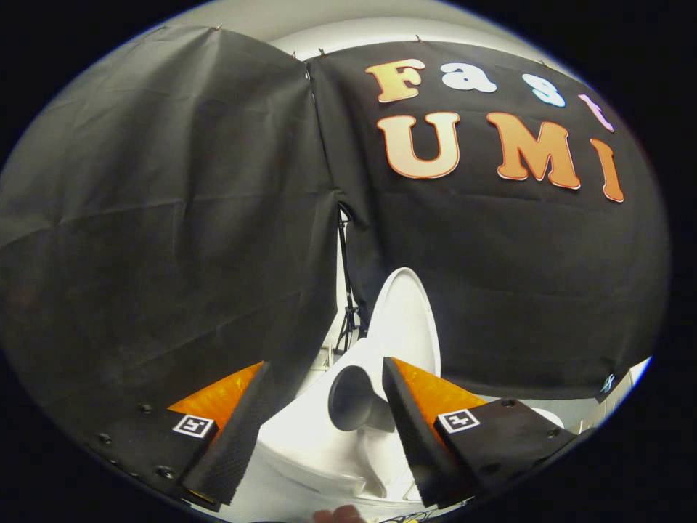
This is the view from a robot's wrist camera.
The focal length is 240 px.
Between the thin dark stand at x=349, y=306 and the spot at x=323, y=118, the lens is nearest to the spot at x=323, y=118.
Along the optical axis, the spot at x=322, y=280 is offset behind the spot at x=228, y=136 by fifty centimetres.
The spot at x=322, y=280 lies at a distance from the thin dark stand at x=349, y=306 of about thirty-five centimetres.
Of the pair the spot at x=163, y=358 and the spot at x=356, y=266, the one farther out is the spot at x=356, y=266.
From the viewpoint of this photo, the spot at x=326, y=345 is one hundred twenty-four centimetres away.
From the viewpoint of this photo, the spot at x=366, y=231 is one hundred twenty-two centimetres away.
